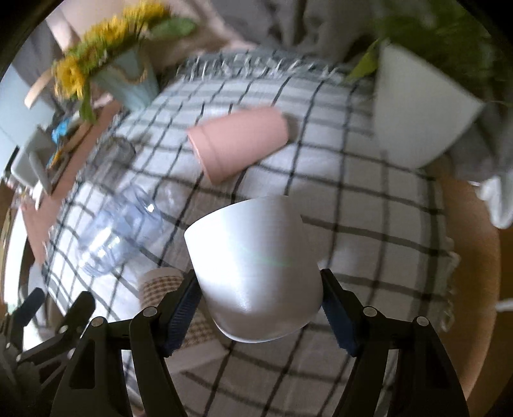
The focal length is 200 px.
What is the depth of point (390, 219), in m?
0.191
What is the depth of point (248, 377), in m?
0.152
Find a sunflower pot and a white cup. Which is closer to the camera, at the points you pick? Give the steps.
Sunflower pot: pixel (129, 77), depth: about 25.9 cm
White cup: pixel (255, 267), depth: about 8.0 cm
Comparison: 8.0 < 25.9
Closer: white cup
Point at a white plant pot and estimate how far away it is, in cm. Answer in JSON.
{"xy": [407, 120], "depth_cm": 15.5}
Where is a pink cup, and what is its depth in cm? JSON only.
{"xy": [227, 144], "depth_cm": 18.8}
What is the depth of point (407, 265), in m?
0.169
